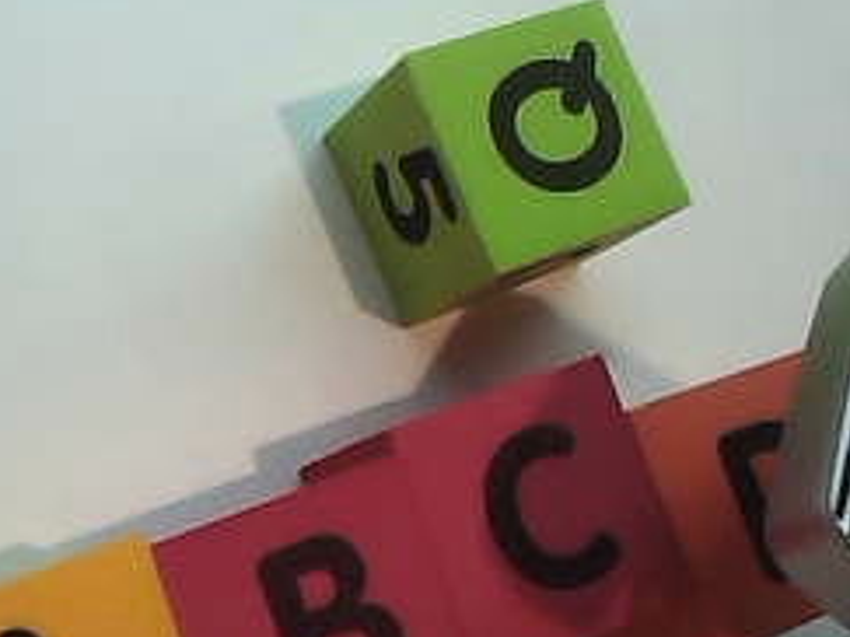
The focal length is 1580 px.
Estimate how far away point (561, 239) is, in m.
0.33
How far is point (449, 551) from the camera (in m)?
0.30
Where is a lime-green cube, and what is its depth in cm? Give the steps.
Position in the image: (501, 152)
Edges: (359, 213), (642, 92)
Size in pixels = √((642 - 359)² + (213 - 92)²) = 308 px
Real size ≈ 6.8 cm
Distance = focal length · real size / size in pixels = 1580 · 6.8 / 308 = 34.9 cm
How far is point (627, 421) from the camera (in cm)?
31.9
